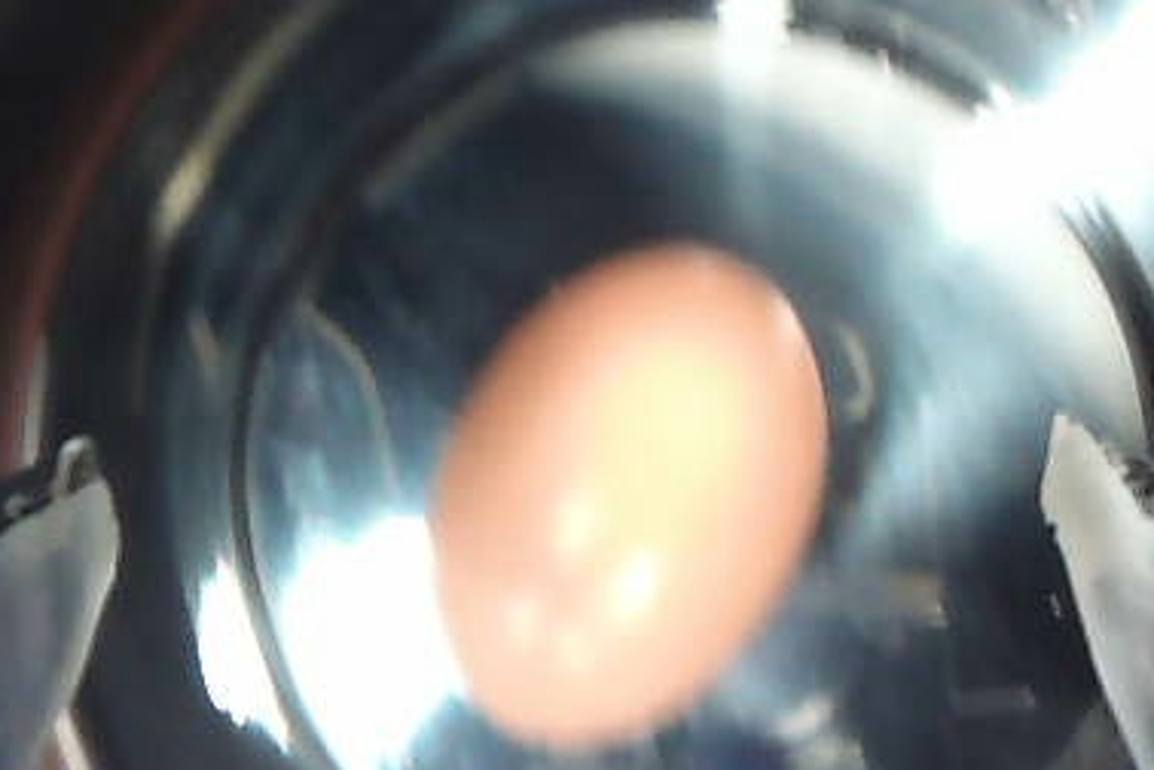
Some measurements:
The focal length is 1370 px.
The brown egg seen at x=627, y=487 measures 4.1 cm across.
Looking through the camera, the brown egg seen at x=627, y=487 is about 14.2 cm away.
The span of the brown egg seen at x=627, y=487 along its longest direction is 5.8 cm.
